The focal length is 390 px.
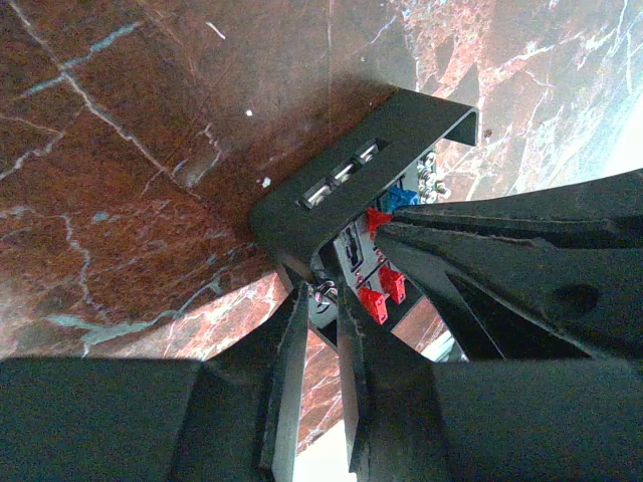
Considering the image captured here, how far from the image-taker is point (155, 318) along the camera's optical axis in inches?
4.97

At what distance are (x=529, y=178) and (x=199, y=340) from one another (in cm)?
29.7

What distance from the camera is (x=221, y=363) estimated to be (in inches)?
3.00

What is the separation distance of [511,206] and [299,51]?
2.96 inches

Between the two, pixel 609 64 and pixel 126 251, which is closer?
pixel 126 251

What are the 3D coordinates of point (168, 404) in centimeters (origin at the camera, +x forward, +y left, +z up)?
(3.1, 1.2, -1.3)

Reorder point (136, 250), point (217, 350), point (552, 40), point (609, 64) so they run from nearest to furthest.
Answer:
1. point (136, 250)
2. point (217, 350)
3. point (552, 40)
4. point (609, 64)

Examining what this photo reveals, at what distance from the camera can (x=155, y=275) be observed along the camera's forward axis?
4.68 inches

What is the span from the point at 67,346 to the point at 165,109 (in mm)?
71

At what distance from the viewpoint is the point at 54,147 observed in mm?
86

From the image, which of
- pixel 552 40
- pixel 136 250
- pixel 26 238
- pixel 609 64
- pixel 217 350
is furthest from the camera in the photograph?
pixel 609 64

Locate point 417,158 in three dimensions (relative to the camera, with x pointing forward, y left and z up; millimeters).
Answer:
(129, -31, 28)

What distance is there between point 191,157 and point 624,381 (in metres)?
0.10

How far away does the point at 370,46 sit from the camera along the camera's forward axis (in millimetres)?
136

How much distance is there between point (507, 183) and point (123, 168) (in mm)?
274

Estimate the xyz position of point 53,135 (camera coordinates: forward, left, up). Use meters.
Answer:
(0.084, 0.058, 0.023)

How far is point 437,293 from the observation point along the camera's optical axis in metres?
0.12

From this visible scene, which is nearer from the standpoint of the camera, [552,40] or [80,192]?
[80,192]

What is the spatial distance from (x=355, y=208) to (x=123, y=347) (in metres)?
0.09

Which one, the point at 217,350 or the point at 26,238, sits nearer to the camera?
the point at 26,238

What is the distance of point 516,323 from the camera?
3.80 inches

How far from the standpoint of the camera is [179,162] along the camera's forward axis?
0.353ft

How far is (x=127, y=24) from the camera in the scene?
84mm
